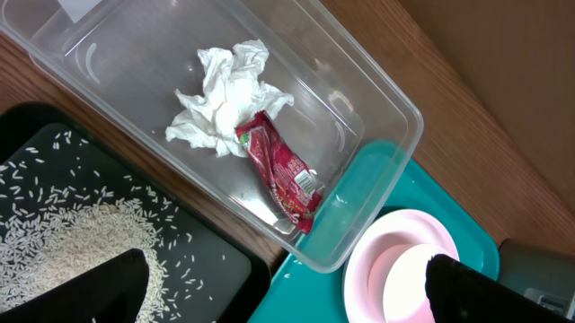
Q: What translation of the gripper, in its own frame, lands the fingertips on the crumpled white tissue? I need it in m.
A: 0.06 m to the left, then 0.01 m up, then 0.20 m forward.
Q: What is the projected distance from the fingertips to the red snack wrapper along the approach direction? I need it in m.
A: About 0.20 m.
